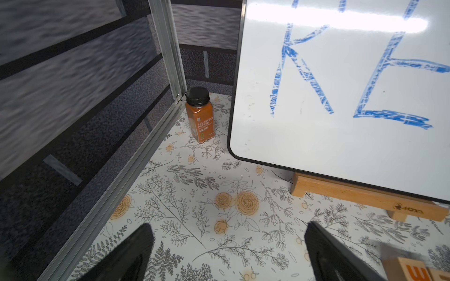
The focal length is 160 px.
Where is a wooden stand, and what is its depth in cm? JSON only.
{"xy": [400, 205], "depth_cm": 21.7}
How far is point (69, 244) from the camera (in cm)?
25.4
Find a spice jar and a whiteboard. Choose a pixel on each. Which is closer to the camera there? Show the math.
Spice jar: at (199, 106), depth ≈ 28.9 cm
Whiteboard: at (341, 97), depth ≈ 20.4 cm
Comparison: 20.4 < 28.9
Closer to the camera: whiteboard
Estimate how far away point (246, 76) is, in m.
0.219
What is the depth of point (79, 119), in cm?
25.5
